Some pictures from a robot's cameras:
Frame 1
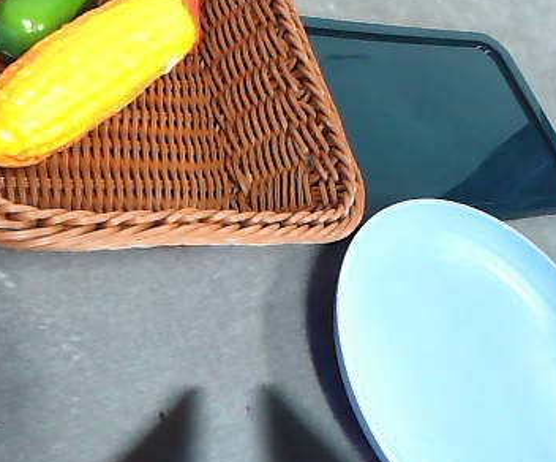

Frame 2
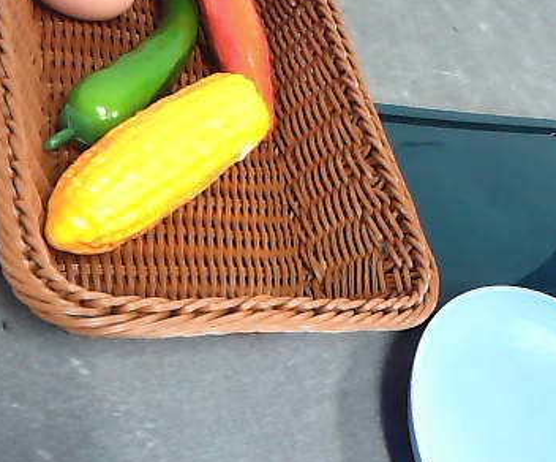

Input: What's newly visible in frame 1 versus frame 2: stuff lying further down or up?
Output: down
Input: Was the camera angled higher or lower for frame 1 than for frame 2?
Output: lower
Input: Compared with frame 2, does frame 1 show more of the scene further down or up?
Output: down
